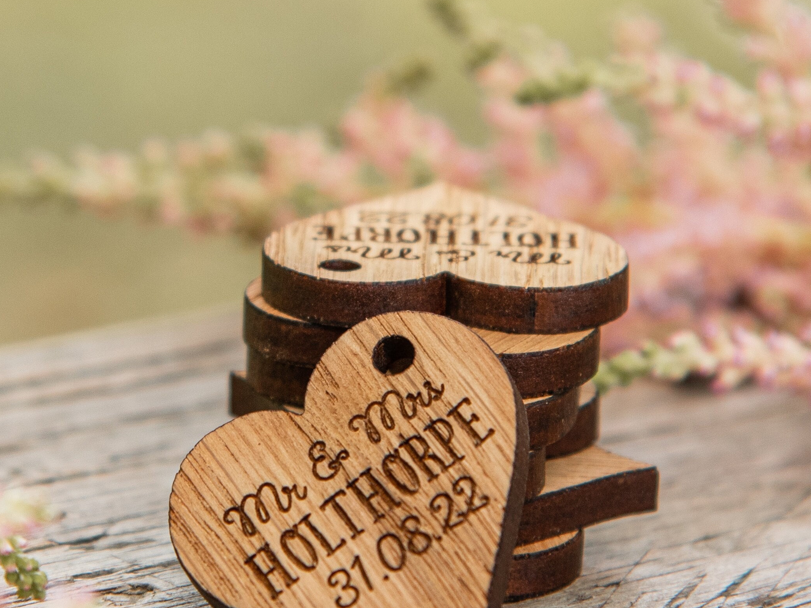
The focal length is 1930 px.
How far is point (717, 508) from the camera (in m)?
0.23
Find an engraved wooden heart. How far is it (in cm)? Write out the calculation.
Location: (446, 264)
Opposite edges: (265, 257), (628, 271)
Size in pixels = sqrt((628 - 265)^2 + (271 - 257)^2) = 363 px
Real size ≈ 3.9 cm
Distance = focal length * real size / size in pixels = 1930 * 3.9 / 363 = 20.7 cm
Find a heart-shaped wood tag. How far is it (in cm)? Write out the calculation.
Location: (367, 497)
Opposite edges: (210, 600), (518, 397)
Size in pixels = sqrt((518 - 210)^2 + (600 - 397)^2) = 369 px
Real size ≈ 3.7 cm
Distance = focal length * real size / size in pixels = 1930 * 3.7 / 369 = 19.4 cm
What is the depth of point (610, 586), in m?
0.21
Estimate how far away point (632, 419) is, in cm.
26.0
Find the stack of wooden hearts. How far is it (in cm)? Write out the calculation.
Location: (501, 307)
Opposite edges: (299, 222), (656, 475)
Size in pixels = sqrt((656 - 299)^2 + (475 - 222)^2) = 438 px
Real size ≈ 4.7 cm
Distance = focal length * real size / size in pixels = 1930 * 4.7 / 438 = 20.7 cm
